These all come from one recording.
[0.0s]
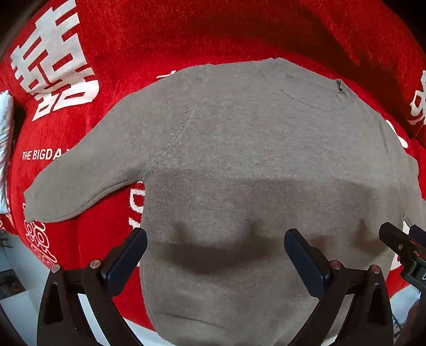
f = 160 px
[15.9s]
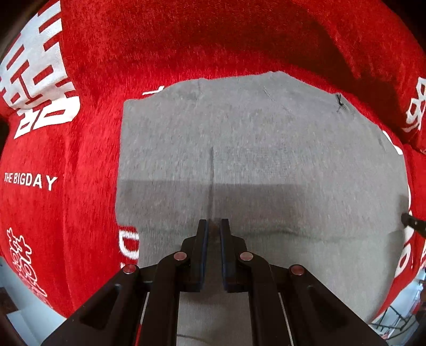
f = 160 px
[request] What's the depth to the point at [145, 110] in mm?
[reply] 177
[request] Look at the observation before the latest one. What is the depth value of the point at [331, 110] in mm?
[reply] 186
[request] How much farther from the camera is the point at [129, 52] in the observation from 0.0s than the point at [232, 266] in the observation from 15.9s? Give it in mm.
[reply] 132
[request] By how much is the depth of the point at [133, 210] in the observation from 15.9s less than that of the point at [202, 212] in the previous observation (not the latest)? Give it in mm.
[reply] 34
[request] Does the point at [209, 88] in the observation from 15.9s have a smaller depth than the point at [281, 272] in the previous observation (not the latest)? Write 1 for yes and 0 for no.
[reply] 0
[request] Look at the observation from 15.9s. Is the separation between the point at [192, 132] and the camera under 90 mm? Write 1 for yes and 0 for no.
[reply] 0
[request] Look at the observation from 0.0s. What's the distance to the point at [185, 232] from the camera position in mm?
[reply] 171
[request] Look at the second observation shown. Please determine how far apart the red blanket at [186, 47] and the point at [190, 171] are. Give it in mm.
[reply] 181
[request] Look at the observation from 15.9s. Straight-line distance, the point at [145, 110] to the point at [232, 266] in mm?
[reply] 190
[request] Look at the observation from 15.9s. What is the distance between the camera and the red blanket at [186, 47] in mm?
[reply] 175
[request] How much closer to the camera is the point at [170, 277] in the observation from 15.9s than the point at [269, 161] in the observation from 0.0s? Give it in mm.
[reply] 113
